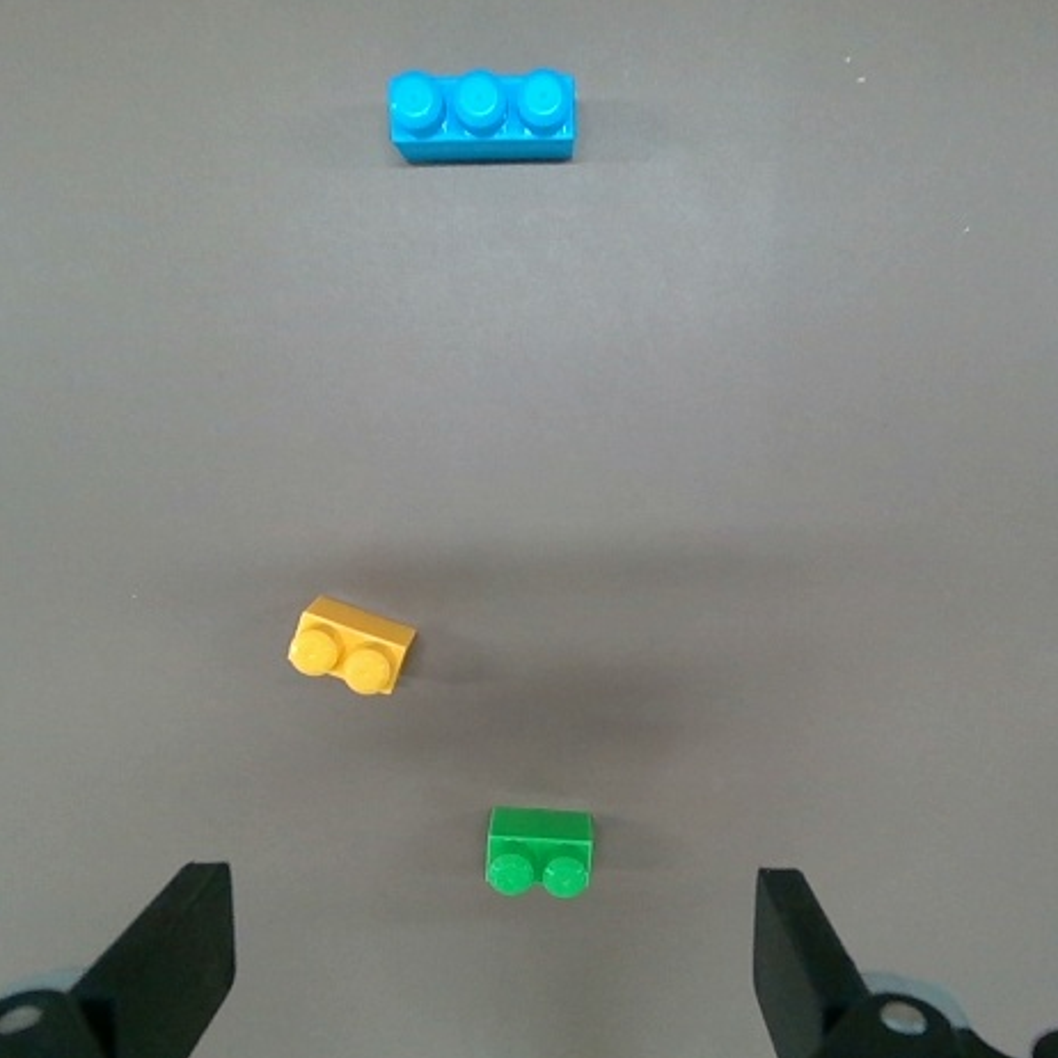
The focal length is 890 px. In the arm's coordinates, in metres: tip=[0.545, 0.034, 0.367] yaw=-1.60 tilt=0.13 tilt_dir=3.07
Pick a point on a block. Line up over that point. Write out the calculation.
Block: at (472, 117)
Spot straight below the gripper: (540, 522)
Error right in the image ~ -0.028 m
Error up in the image ~ 0.214 m
Image right, in the arm's axes = (cos(yaw), sin(yaw)) = (cos(-1.60), sin(-1.60)) = (-0.029, -1.000)
Image up, in the arm's axes = (-sin(yaw), cos(yaw)) = (1.000, -0.029)
Move = error right * image right + error up * image up = -0.028 * (-0.029, -1.000) + 0.214 * (1.000, -0.029) = (0.215, 0.022) m
Target = tip + move = (0.545, 0.034) + (0.215, 0.022) = (0.760, 0.056) m
Distance to move = sqrt(0.215**2 + 0.022**2) = 0.216 m
Lined up before moving (within 0.02 m)? 0.216 >= 0.02, so no
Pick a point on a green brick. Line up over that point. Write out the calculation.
Green brick: at (534, 846)
Spot straight below the gripper: (540, 522)
Error right in the image ~ -0.008 m
Error up in the image ~ -0.187 m
Image right, in the arm's axes = (cos(yaw), sin(yaw)) = (cos(-1.60), sin(-1.60)) = (-0.029, -1.000)
Image up, in the arm's axes = (-sin(yaw), cos(yaw)) = (1.000, -0.029)
Move = error right * image right + error up * image up = -0.008 * (-0.029, -1.000) + (-0.187) * (1.000, -0.029) = (-0.187, 0.013) m
Target = tip + move = (0.545, 0.034) + (-0.187, 0.013) = (0.358, 0.047) m
Distance to move = sqrt((-0.187)**2 + 0.013**2) = 0.187 m
Lined up before moving (within 0.02 m)? 0.187 >= 0.02, so no
